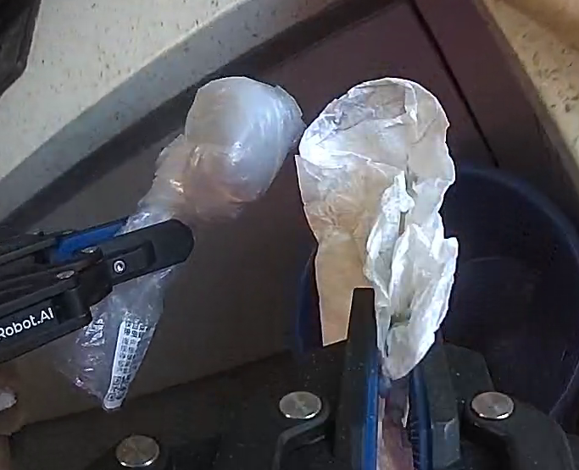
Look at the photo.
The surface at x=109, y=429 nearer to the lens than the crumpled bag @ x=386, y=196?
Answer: No.
